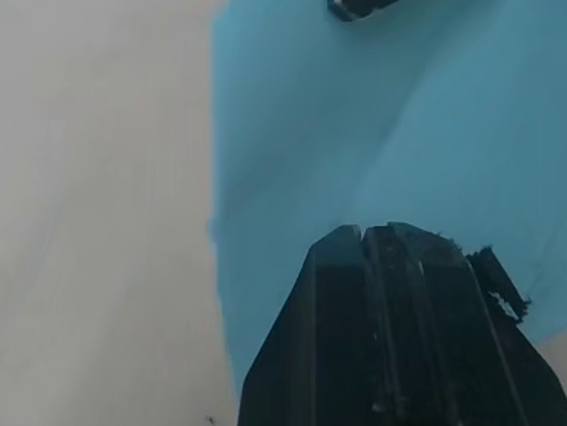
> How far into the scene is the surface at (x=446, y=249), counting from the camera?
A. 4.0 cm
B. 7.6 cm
B. 7.6 cm
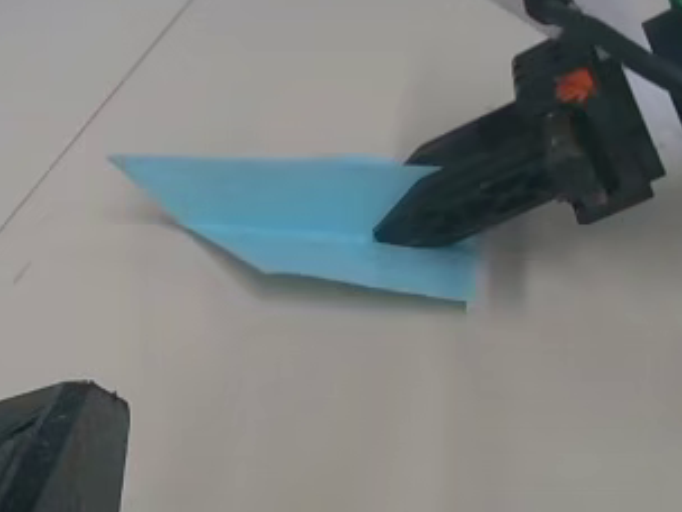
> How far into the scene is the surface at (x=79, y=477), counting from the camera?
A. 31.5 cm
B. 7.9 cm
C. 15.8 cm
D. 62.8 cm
B. 7.9 cm
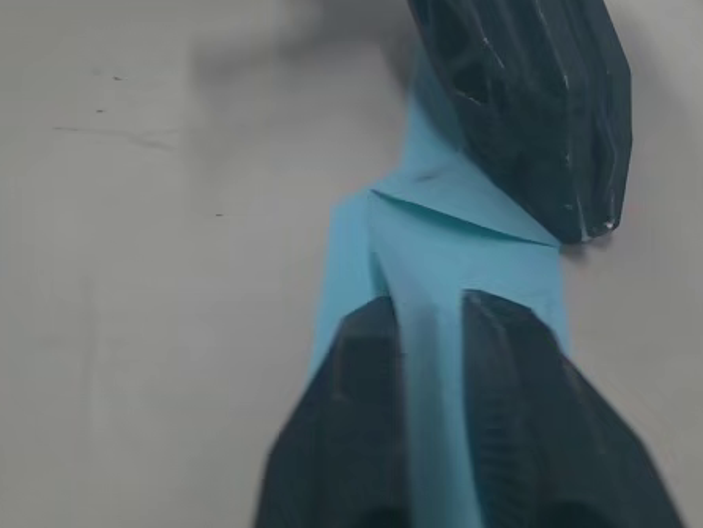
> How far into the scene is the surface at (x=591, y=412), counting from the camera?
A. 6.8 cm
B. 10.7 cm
A. 6.8 cm
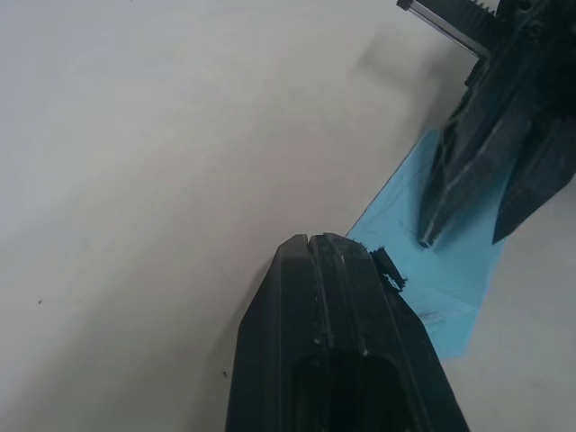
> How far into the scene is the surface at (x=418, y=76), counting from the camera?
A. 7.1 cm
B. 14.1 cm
B. 14.1 cm
